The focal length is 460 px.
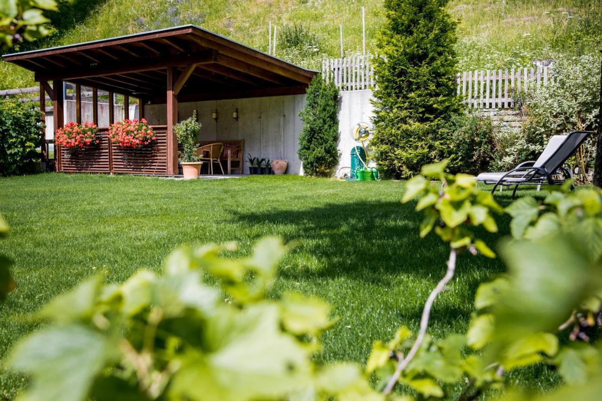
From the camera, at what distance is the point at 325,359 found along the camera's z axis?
5.49ft

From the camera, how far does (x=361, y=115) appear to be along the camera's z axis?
11391mm

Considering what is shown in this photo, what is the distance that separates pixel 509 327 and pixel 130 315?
12.7 inches

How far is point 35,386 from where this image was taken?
267mm

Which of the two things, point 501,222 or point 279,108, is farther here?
point 279,108

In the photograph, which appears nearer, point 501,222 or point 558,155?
point 501,222

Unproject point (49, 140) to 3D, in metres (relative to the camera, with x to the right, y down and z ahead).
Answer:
(-6.56, -1.56, 12.13)

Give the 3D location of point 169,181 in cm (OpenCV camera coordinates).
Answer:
(-254, -36, 899)

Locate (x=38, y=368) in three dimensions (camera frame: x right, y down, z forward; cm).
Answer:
(-15, 10, 27)

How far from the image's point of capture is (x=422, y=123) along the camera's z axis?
982 centimetres

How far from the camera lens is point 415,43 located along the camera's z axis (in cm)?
975

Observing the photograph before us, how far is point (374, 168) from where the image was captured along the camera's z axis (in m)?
10.8

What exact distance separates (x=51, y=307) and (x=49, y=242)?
3.63 meters

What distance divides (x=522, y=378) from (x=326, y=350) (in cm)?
67

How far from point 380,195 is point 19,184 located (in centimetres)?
644

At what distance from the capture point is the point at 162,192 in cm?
707

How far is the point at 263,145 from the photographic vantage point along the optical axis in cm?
1318

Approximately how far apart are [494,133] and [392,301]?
8.29m

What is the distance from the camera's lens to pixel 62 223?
14.2 ft

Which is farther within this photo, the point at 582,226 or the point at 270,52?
the point at 270,52

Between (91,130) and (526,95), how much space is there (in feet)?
32.5

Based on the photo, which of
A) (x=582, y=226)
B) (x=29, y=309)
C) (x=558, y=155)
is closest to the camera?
(x=582, y=226)

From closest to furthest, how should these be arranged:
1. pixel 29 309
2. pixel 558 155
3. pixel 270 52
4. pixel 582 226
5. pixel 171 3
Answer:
pixel 582 226, pixel 29 309, pixel 558 155, pixel 270 52, pixel 171 3
